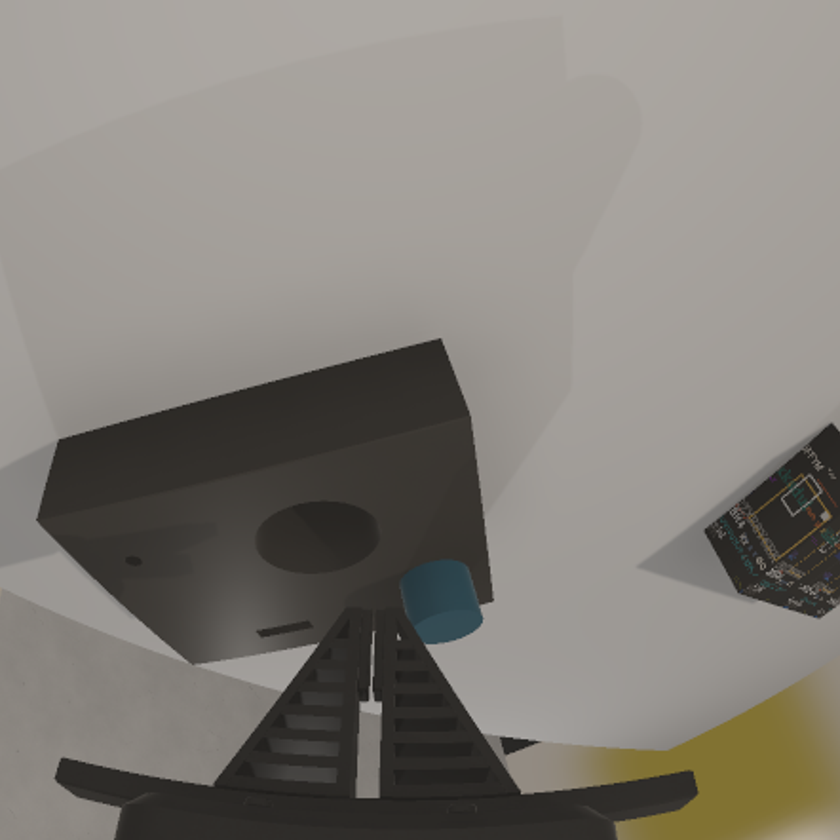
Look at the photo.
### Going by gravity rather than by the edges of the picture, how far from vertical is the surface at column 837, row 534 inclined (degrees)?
90

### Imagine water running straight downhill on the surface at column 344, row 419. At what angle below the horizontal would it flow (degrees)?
90

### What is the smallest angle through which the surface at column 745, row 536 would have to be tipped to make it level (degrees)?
90

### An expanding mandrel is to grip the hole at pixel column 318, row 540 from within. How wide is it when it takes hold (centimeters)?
4

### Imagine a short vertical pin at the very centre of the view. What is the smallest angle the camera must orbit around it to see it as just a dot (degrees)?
46

